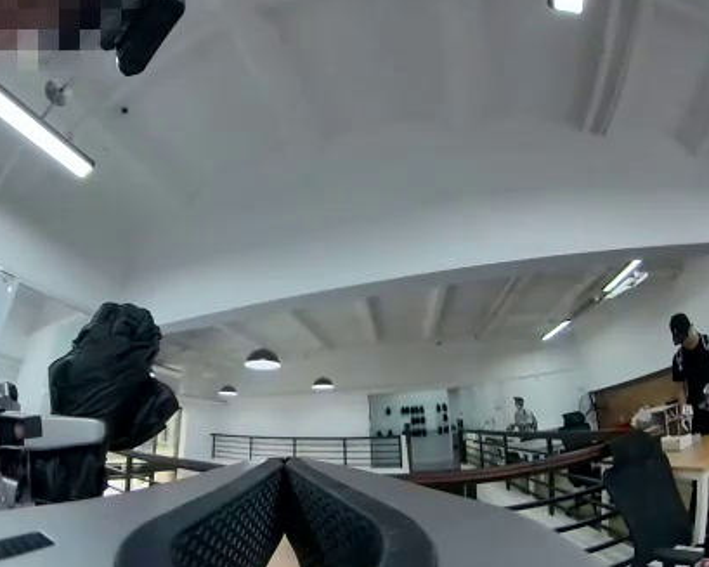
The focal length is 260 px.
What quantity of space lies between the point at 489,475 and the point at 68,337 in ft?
14.004

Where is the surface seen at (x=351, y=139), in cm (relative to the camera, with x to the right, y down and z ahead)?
(0.7, -145.9, 258.4)

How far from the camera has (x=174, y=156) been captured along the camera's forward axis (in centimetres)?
229.8

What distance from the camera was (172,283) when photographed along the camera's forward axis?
7.385 ft

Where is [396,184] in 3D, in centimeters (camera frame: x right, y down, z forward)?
(36.5, -83.8, 225.1)

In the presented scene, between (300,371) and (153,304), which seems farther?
(300,371)

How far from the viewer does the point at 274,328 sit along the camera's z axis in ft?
19.087

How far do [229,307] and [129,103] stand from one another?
221.1 cm

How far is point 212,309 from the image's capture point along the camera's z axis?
1.969 meters

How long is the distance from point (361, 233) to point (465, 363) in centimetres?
665.7

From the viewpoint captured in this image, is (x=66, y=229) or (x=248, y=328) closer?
(x=66, y=229)

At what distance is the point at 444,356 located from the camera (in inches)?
292.51

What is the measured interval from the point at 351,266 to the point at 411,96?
173.5cm

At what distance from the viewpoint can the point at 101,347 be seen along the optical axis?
18.7 centimetres

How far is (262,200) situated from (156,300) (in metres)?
1.510

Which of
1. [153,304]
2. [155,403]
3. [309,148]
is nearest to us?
[155,403]

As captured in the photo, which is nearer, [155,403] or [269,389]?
[155,403]

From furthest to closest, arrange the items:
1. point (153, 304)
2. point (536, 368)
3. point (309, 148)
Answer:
1. point (536, 368)
2. point (309, 148)
3. point (153, 304)

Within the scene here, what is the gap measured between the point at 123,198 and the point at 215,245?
1631mm

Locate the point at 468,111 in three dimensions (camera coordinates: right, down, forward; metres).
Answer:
(1.156, -1.672, 2.388)

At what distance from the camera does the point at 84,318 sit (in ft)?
6.577

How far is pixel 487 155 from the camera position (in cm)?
225.6

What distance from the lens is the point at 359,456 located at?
648.4 centimetres
